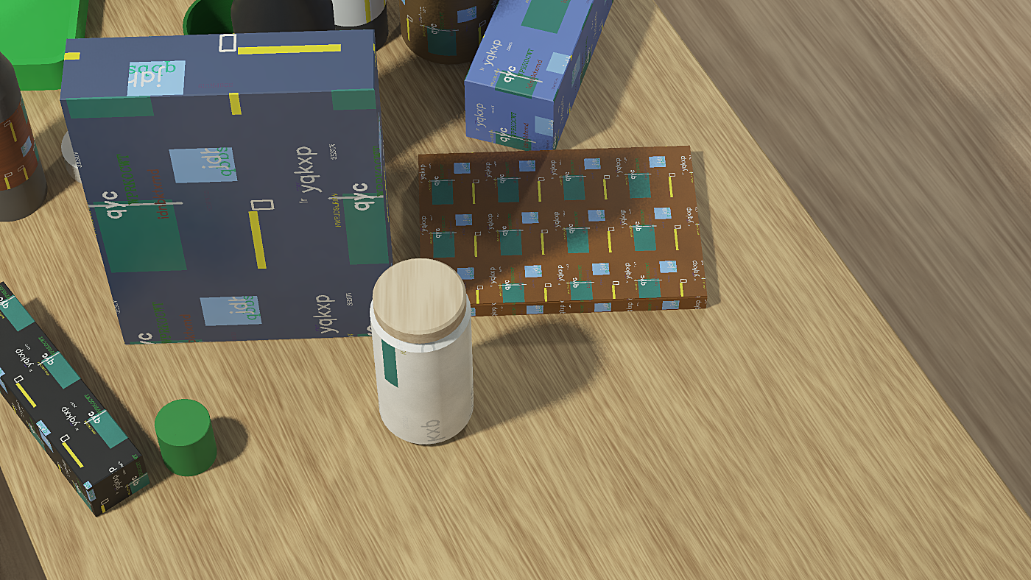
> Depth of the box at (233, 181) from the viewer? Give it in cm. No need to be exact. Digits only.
148
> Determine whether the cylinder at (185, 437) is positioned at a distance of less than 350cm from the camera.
yes
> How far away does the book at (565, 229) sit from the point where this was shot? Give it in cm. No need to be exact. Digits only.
168
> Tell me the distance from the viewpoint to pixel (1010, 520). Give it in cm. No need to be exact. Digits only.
155
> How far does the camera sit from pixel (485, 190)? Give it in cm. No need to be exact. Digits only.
170
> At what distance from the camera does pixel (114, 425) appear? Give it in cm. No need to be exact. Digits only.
155
